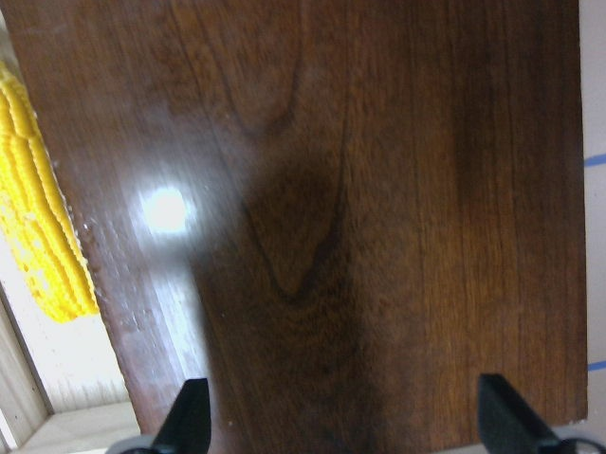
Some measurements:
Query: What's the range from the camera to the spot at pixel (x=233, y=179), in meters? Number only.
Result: 0.186
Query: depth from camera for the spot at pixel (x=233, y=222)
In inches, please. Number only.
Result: 7.5
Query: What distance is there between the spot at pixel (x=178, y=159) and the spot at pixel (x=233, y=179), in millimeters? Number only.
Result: 24
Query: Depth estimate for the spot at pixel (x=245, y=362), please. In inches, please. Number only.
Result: 8.2
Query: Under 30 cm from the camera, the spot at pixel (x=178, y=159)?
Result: Yes
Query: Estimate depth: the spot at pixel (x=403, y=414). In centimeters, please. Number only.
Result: 21.9
